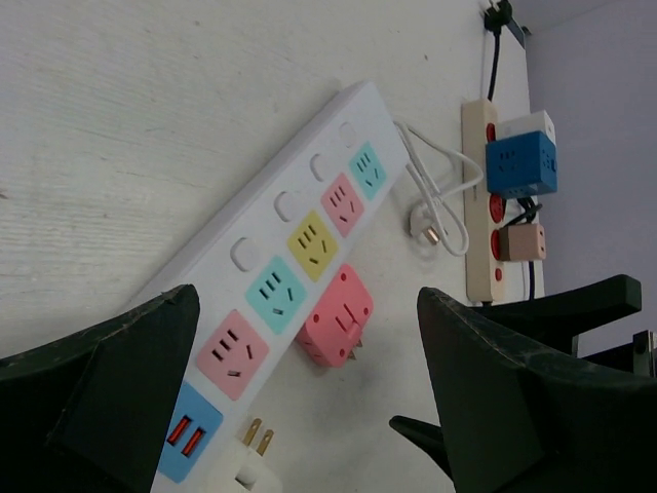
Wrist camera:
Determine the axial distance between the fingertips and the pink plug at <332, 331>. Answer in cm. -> roughly 5.2 cm
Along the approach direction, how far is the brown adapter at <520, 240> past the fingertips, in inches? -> roughly 8.6 in
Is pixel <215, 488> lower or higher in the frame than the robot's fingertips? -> lower
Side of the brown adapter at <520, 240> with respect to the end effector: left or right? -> right
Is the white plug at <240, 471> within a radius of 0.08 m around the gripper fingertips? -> no
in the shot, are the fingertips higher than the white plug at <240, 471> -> yes
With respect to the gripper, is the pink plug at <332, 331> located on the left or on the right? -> right
